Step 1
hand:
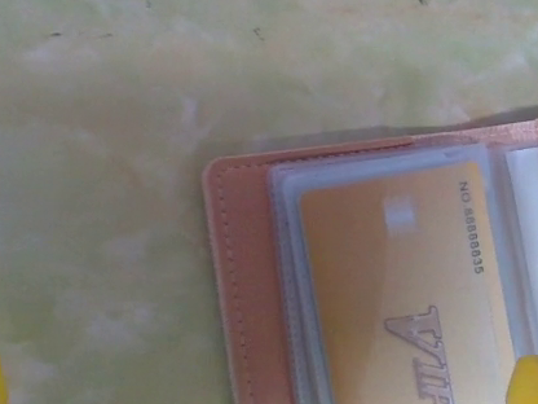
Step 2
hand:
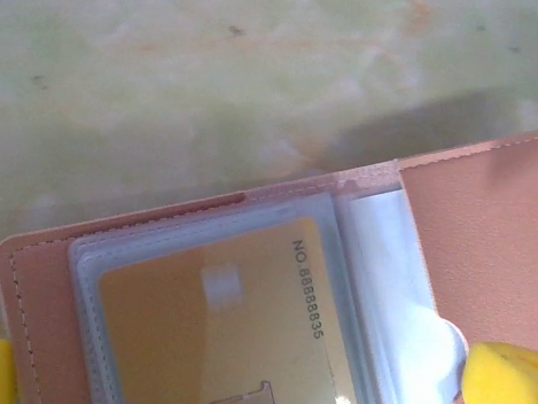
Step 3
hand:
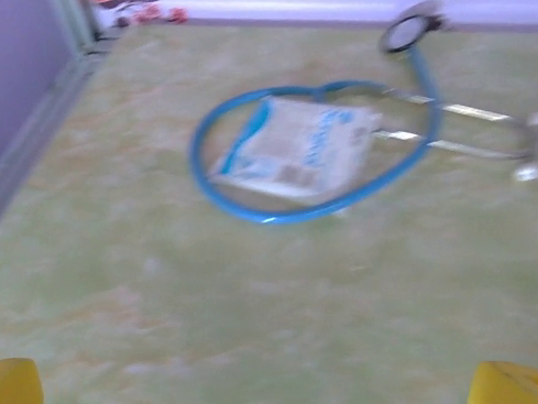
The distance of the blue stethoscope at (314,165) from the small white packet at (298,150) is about 2.0cm.
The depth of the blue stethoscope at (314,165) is 33.0cm.
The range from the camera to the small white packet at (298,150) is 34.0cm.
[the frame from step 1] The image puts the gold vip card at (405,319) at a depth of 13.6cm.
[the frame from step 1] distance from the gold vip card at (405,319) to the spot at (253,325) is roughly 4.1cm
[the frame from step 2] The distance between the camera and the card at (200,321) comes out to 9.6cm.
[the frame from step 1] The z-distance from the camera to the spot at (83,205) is 11.7cm.
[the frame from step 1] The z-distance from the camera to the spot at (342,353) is 13.1cm.
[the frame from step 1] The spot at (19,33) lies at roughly 11.4cm from the camera.
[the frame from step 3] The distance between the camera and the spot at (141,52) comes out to 46.5cm.
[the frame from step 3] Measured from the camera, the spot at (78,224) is 31.6cm away.
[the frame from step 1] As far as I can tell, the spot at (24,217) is 11.2cm from the camera.
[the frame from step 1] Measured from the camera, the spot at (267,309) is 12.9cm away.
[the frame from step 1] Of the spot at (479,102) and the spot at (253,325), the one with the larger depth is the spot at (479,102).
